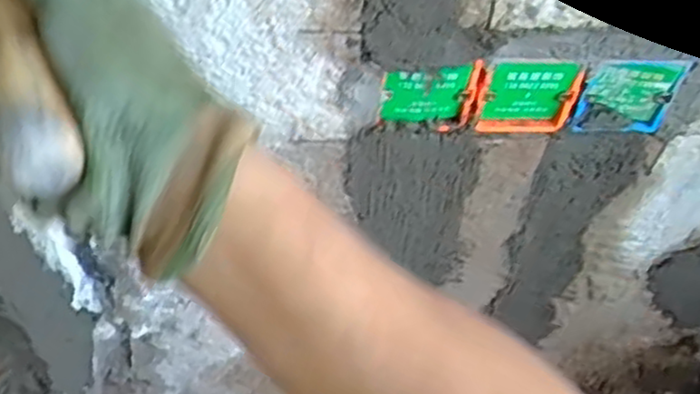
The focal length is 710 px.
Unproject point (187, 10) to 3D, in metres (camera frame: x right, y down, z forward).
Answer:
(-0.113, -0.130, 0.492)

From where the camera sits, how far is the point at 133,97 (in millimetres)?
241

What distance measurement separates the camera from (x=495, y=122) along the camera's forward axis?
1.991 feet

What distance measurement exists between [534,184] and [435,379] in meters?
0.45

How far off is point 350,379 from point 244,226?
6.7 cm

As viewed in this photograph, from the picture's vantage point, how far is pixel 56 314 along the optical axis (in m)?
0.64

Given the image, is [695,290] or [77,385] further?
[695,290]

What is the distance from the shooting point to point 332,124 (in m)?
0.59

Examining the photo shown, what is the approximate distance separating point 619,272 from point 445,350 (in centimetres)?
59.8

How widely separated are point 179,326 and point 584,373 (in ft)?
1.81

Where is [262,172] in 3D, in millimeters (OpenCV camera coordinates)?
(-31, -9, 251)

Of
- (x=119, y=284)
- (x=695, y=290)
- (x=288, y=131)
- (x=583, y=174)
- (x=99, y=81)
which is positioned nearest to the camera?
(x=99, y=81)

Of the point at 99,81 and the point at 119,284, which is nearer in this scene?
the point at 99,81

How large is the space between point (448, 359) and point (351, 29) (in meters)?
0.32

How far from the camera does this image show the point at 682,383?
962 mm

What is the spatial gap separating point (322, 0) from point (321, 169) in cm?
17.1

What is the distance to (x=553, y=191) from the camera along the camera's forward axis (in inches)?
26.65

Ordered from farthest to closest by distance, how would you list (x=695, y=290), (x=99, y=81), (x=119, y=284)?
(x=695, y=290), (x=119, y=284), (x=99, y=81)

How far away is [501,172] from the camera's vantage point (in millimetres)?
652

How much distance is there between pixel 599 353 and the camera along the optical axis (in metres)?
0.94

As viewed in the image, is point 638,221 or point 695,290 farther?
point 695,290

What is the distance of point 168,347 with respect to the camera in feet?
2.72

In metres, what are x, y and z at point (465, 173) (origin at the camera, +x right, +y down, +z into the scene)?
(0.106, -0.021, 0.646)
